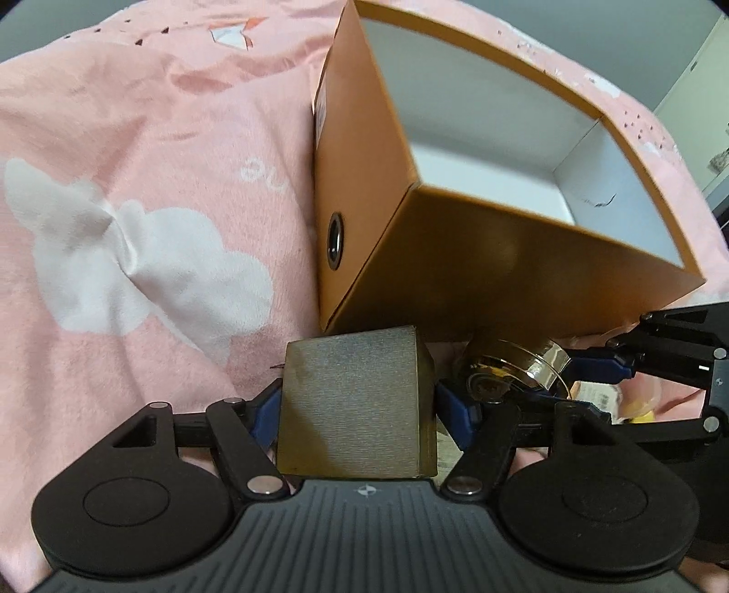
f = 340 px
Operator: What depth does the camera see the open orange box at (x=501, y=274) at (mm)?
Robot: About 130 millimetres.
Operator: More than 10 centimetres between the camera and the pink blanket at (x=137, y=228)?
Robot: Yep.
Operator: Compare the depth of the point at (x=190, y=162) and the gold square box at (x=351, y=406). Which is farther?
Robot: The point at (x=190, y=162).
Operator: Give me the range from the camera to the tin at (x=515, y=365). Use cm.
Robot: About 14.3 centimetres.
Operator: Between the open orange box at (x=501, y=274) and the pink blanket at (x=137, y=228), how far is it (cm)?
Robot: About 17.2 centimetres.
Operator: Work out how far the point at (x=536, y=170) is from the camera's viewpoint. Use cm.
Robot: About 35.1 centimetres.
